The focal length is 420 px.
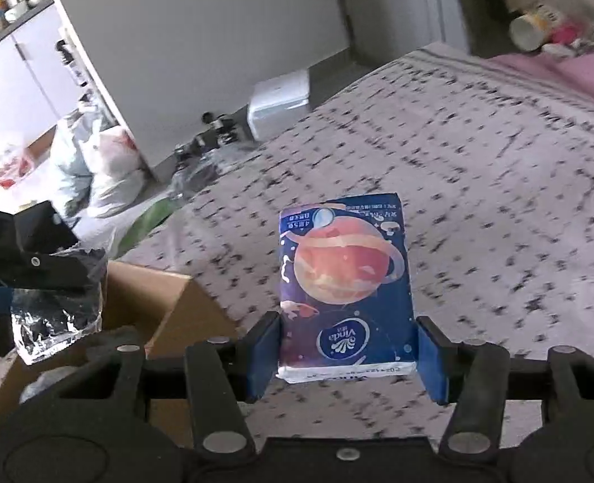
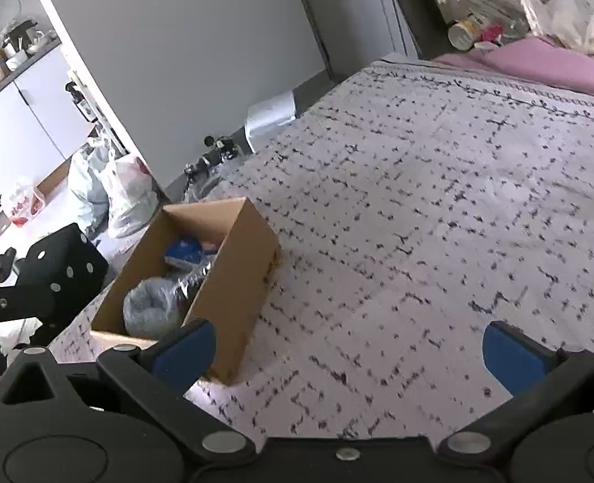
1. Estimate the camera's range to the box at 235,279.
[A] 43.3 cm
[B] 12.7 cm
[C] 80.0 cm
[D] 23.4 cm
[A] 43.3 cm
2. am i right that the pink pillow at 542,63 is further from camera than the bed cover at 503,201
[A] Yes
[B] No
[A] Yes
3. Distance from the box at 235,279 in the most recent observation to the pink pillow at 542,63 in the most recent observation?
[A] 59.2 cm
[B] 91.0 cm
[A] 59.2 cm
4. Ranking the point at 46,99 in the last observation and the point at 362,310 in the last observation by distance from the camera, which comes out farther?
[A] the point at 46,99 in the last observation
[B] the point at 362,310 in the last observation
[A] the point at 46,99 in the last observation
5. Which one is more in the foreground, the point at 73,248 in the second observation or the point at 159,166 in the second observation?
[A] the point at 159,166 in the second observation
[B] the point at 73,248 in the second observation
[B] the point at 73,248 in the second observation
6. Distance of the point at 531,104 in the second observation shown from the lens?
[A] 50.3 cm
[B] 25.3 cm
[A] 50.3 cm
